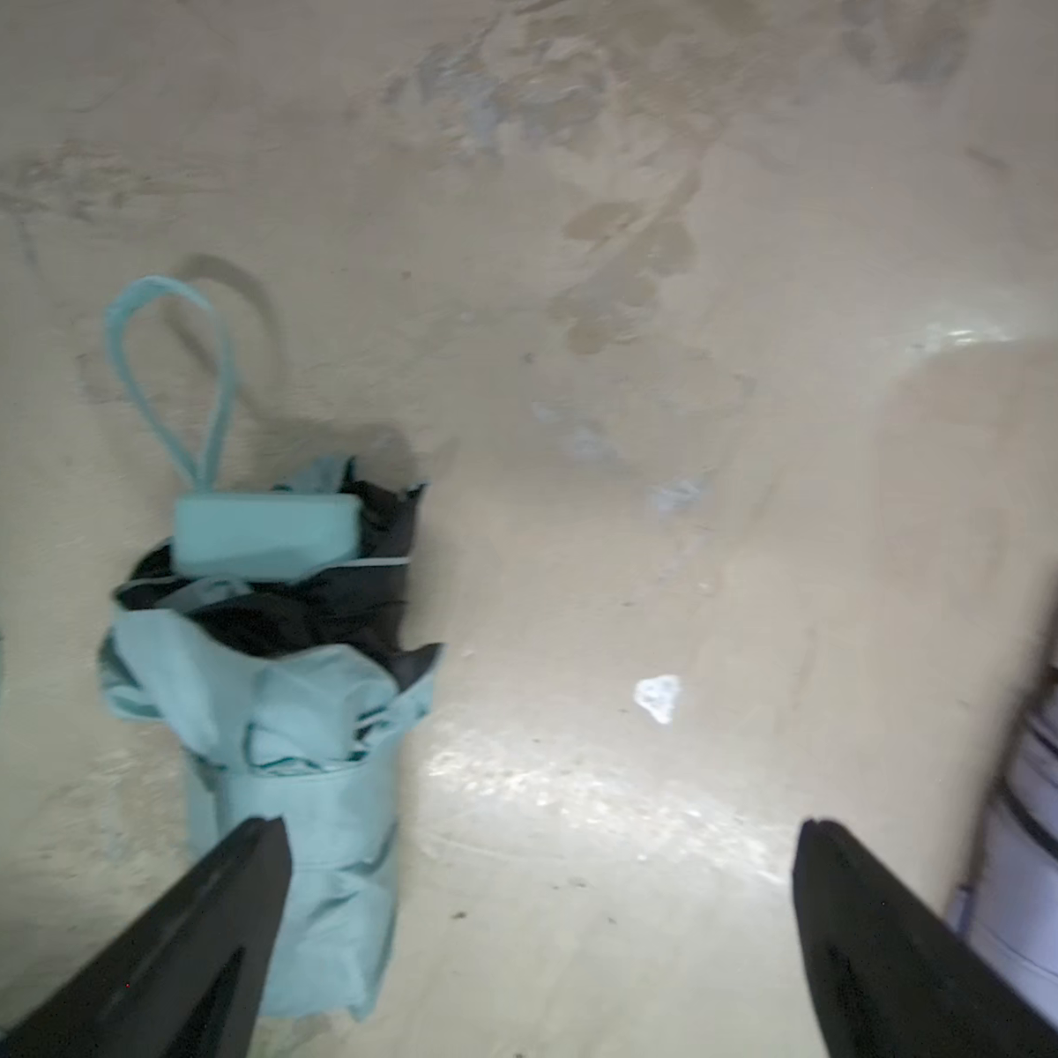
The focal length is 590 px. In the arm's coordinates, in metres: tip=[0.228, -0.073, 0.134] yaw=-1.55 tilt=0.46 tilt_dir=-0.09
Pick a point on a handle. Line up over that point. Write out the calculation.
Handle: pixel (147, 288)
Where the gripper would land: (530, 656)
Offset right in the image ≈ -0.131 m
Offset up in the image ≈ 0.123 m
Image right, in the arm's axes = (cos(yaw), sin(yaw)) = (cos(-1.55), sin(-1.55)) = (0.021, -1.000)
Image up, in the arm's axes = (-sin(yaw), cos(yaw)) = (1.000, 0.021)
Move = offset right × image right + offset up × image up = -0.131 × (0.021, -1.000) + 0.123 × (1.000, 0.021) = (0.120, 0.134) m
Target = tip + move = (0.228, -0.073) + (0.120, 0.134) = (0.348, 0.061) m
Distance to move = √(0.120² + 0.134²) = 0.180 m
Lined up before moving (within 0.02 m)? 0.180 ≥ 0.02, so no
